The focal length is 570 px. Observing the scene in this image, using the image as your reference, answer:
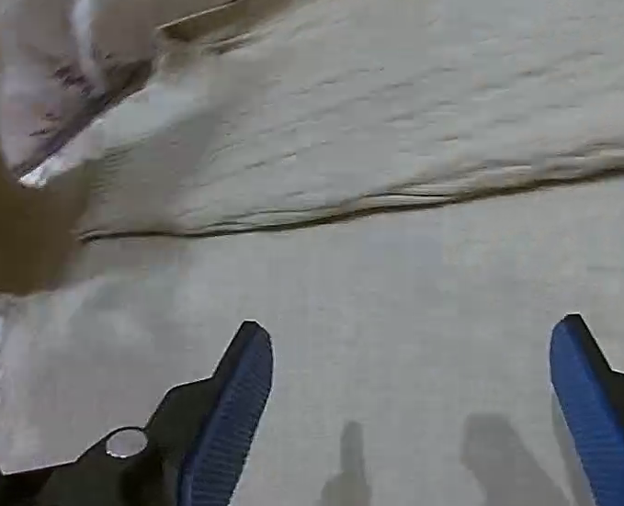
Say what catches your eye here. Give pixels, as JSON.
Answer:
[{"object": "beige cloth", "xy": [460, 104]}]

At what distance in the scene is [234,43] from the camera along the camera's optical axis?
356 mm

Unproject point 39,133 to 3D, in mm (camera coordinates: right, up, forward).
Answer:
(-270, 108, 500)

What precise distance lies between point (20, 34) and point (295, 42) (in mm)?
254

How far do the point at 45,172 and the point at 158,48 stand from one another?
19.8 cm

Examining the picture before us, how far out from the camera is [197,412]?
0.091 metres

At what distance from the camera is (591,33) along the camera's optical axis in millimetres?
189

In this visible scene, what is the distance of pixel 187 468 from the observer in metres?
0.079

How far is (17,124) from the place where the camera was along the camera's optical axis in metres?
0.486

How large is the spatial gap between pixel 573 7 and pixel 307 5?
0.570ft

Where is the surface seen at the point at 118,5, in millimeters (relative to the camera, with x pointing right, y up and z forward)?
(-147, 172, 364)

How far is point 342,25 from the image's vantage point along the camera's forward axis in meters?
0.292

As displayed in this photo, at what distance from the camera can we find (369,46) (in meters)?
0.269

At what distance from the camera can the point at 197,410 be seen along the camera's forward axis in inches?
3.61
